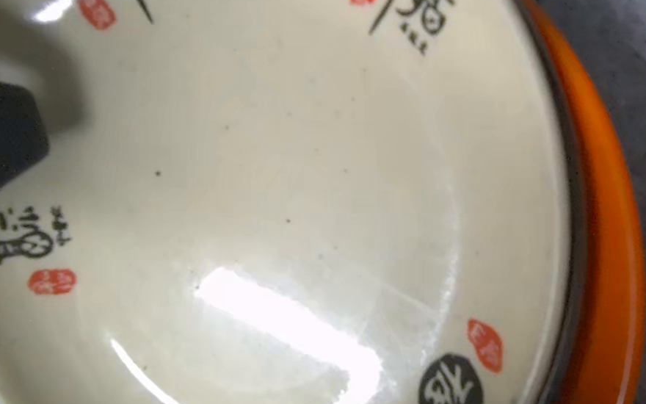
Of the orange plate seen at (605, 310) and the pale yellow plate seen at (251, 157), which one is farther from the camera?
The pale yellow plate
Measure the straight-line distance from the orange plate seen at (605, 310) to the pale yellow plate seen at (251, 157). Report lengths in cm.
About 8 centimeters
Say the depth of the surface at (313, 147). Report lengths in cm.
About 12 centimeters
